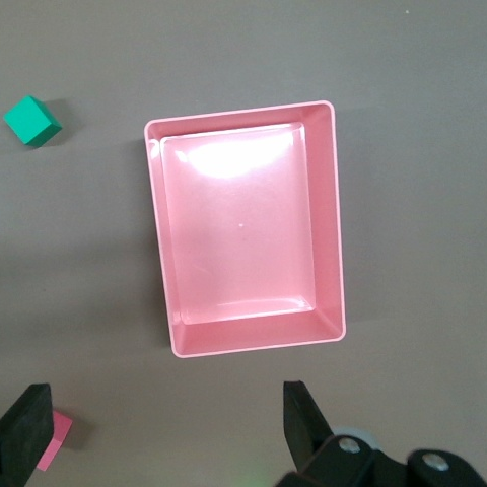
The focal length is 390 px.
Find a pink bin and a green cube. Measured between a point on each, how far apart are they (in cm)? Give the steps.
Pink bin: at (245, 182), depth ~ 60.2 cm
Green cube: at (30, 119), depth ~ 53.8 cm
Difference across the image ~ 31.2 cm
Depth difference = 60.2 - 53.8 = 6.4 cm
Total distance = sqrt(difference across the image**2 + depth difference**2) = sqrt(31.2**2 + 6.4**2) = 31.8 cm
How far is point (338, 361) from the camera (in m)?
0.652
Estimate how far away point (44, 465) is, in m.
0.614
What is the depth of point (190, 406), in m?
0.665
